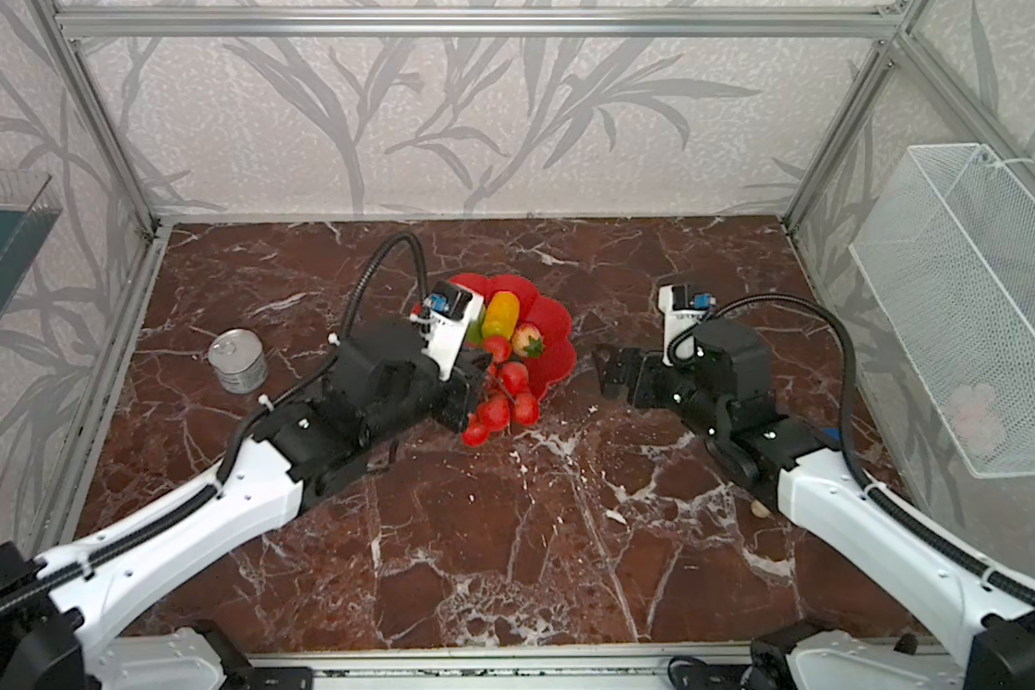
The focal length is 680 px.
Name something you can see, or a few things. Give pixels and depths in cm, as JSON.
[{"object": "silver tin can", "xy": [237, 357], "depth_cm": 98.8}]
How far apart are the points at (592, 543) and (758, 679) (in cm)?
24.1
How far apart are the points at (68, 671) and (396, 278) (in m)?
0.81
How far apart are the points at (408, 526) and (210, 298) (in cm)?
51.0
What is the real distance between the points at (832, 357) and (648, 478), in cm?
38.1
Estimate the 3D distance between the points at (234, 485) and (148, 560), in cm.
7.9
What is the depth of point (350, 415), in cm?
58.4
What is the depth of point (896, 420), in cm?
102.6
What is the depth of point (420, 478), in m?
0.93
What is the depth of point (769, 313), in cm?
111.6
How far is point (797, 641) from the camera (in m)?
0.66
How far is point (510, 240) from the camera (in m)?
1.21
